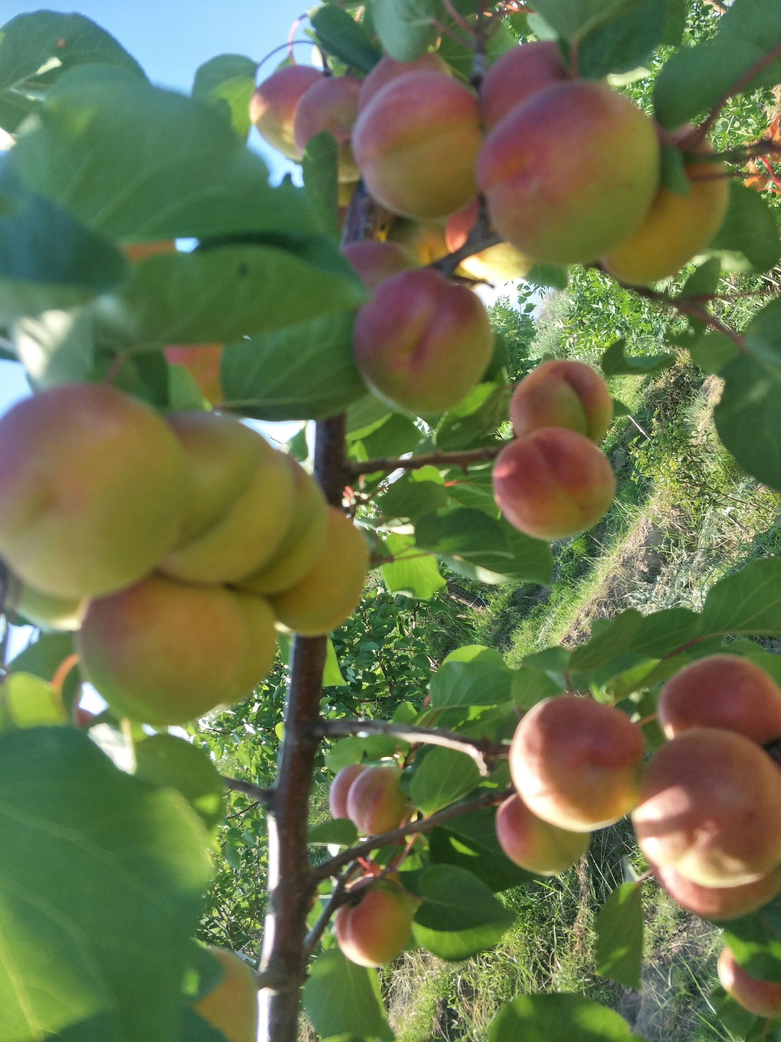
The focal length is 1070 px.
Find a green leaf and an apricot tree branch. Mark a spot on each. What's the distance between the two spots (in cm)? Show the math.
Green leaf: at (294, 371), depth: about 27.4 cm
Apricot tree branch: at (422, 736), depth: about 38.2 cm
Offset across the image: about 12.1 cm
Depth offset = 38.2 - 27.4 = 10.8 cm
Straight-line distance = sqrt(offset across the image^2 + depth offset^2) = sqrt(12.1^2 + 10.8^2) = 16.2 cm
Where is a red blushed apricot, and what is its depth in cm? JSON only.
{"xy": [571, 172], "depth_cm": 27.4}
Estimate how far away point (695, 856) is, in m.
0.307
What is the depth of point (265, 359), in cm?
26.9
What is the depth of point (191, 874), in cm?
25.2
